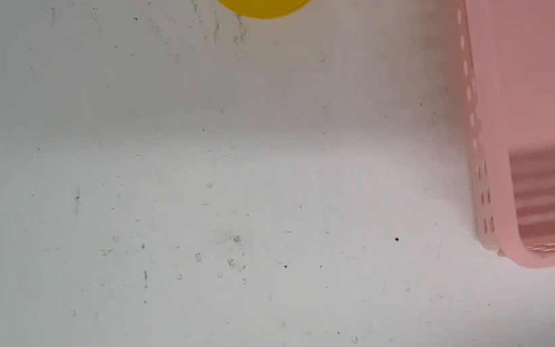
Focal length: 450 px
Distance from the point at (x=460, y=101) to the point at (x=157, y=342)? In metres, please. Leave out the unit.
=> 0.244
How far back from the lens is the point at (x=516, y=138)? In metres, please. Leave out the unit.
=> 0.276
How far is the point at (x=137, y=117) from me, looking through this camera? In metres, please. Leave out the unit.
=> 0.322
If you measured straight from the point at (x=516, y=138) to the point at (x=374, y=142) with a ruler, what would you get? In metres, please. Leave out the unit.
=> 0.091
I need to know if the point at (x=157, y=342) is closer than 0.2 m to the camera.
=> No
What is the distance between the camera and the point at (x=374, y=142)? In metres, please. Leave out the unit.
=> 0.292
